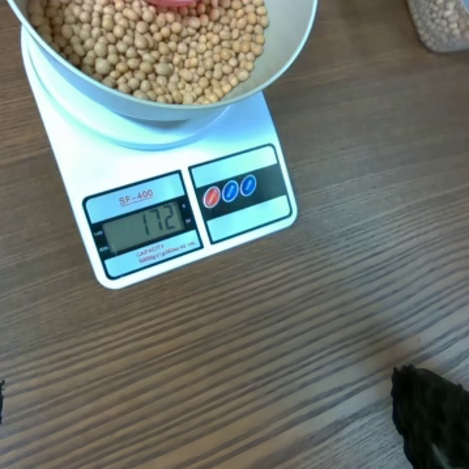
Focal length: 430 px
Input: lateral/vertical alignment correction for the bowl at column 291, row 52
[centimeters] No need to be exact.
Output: right by 5 cm, up by 6 cm
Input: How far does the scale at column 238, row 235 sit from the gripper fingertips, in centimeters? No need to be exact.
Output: 21 cm
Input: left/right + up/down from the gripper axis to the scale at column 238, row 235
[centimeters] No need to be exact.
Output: right by 2 cm, down by 6 cm
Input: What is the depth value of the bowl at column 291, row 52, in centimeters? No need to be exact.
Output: 23 cm
